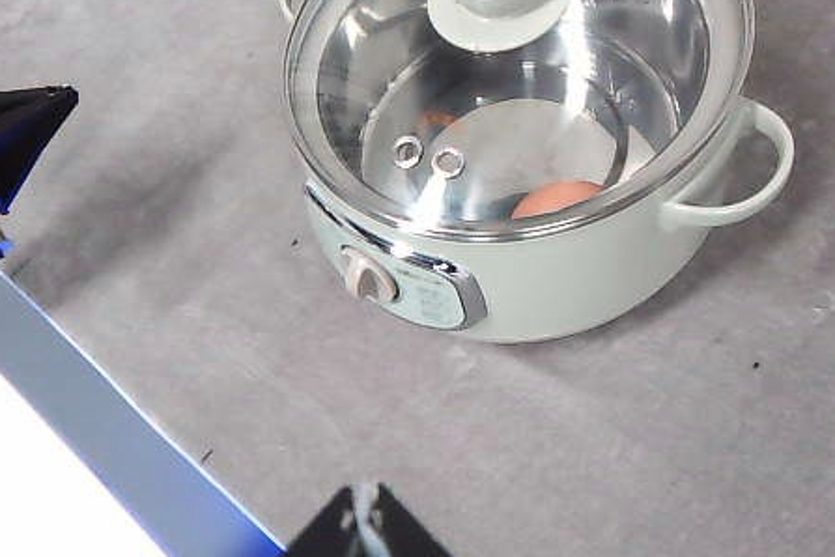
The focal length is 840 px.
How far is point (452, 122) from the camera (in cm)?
55.2
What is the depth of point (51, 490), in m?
0.540
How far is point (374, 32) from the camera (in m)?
0.506
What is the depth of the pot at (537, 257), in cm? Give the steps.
Actual size ~ 22.3 cm
Edges: (302, 165), (751, 52)
Size in the image = sqrt((751 - 302)**2 + (165 - 52)**2) = 463 px
Distance from the camera = focal length * actual size / size in the image = 840 * 22.3 / 463 = 40.5 cm
